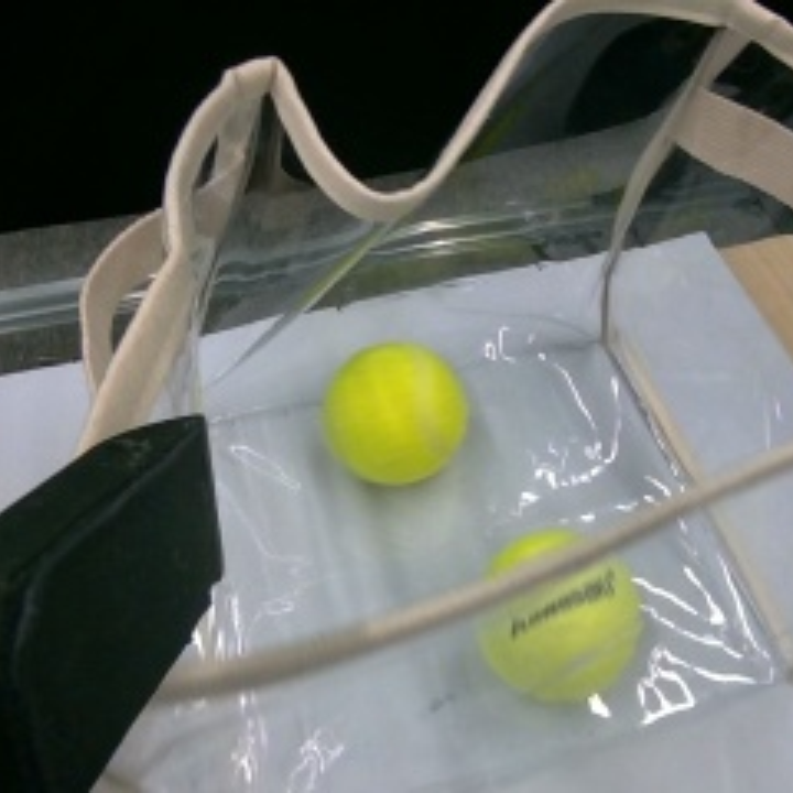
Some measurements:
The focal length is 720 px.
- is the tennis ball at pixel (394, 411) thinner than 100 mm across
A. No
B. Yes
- B
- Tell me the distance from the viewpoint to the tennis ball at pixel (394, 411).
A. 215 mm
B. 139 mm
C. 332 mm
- C
